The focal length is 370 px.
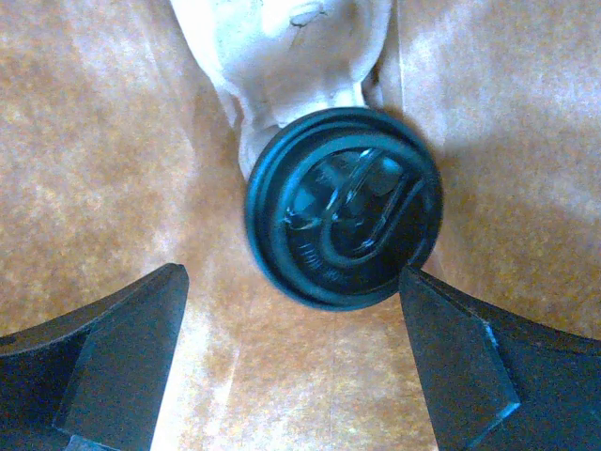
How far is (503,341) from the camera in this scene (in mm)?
76

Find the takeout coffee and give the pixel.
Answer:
(344, 208)

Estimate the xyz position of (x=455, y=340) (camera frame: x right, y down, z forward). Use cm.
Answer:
(4.1, 3.0, 9.8)

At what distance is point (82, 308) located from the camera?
96mm

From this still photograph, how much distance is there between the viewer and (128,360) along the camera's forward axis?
0.318 feet

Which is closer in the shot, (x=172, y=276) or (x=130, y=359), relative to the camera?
(x=130, y=359)

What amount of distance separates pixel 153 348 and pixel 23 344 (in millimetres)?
47

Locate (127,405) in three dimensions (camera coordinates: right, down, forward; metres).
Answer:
(-0.046, 0.047, 0.097)

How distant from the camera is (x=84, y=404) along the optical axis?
7.7 cm

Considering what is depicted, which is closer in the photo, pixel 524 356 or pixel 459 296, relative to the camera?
pixel 524 356

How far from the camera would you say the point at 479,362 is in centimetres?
8.5

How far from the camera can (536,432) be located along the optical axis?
0.07 m

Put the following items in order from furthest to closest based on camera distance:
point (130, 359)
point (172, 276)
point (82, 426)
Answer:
point (172, 276) > point (130, 359) > point (82, 426)

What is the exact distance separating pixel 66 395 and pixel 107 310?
2.5 centimetres

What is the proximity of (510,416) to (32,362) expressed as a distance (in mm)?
90

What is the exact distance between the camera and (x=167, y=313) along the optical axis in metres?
0.13

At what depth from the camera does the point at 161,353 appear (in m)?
0.12
